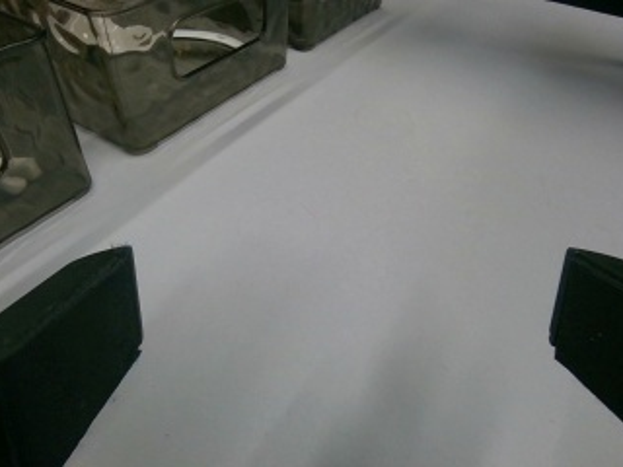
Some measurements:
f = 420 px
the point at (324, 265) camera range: 8 in
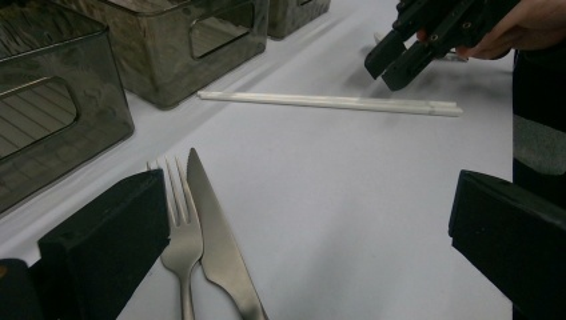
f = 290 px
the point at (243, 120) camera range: 9 in
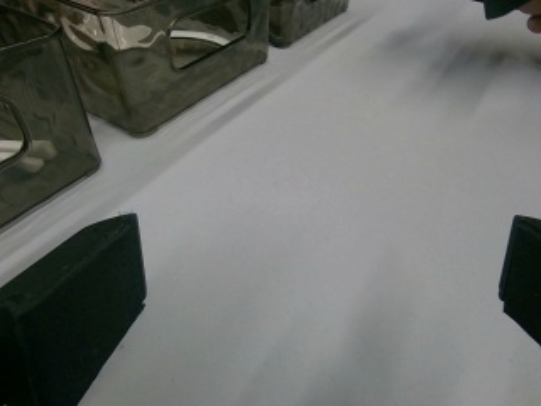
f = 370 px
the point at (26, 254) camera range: 7 in
